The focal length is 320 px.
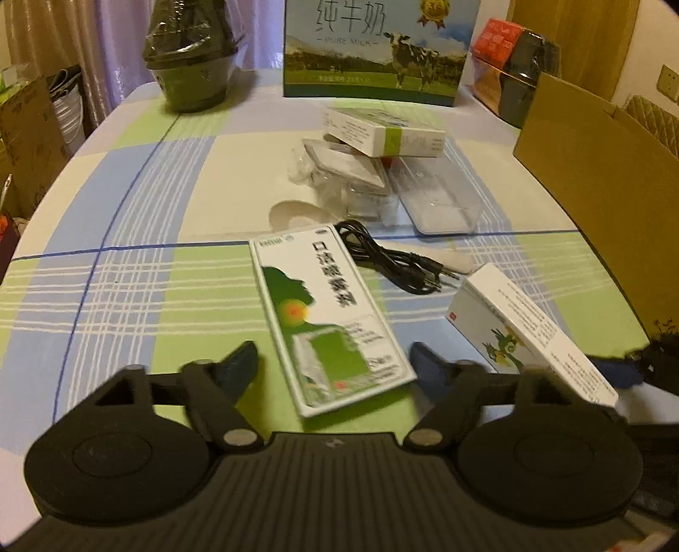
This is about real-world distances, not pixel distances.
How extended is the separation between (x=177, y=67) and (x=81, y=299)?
0.288m

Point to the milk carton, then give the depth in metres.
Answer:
(378, 51), 0.360 metres

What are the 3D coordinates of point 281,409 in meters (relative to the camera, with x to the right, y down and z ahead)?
(-0.027, 0.071, 0.152)

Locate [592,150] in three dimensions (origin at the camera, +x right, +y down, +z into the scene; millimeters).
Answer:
(269, -126, 231)

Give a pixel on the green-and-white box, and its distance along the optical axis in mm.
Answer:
(327,319), 158 mm

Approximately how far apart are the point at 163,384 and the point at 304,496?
0.203 ft

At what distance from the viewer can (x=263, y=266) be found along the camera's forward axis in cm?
17.5

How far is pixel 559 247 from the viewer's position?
255mm

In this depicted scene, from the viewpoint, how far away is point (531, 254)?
0.800 ft

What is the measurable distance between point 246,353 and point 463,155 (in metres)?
0.331

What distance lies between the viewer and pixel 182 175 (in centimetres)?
27.0

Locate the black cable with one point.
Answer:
(382,259)

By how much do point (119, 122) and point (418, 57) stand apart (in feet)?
1.452

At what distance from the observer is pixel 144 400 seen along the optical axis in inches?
2.70

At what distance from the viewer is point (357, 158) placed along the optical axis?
247mm

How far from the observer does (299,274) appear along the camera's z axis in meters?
0.172

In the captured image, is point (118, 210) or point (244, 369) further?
point (118, 210)

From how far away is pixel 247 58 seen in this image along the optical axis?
1.090 meters

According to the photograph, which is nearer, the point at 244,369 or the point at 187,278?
the point at 244,369

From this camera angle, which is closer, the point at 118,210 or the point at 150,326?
the point at 150,326
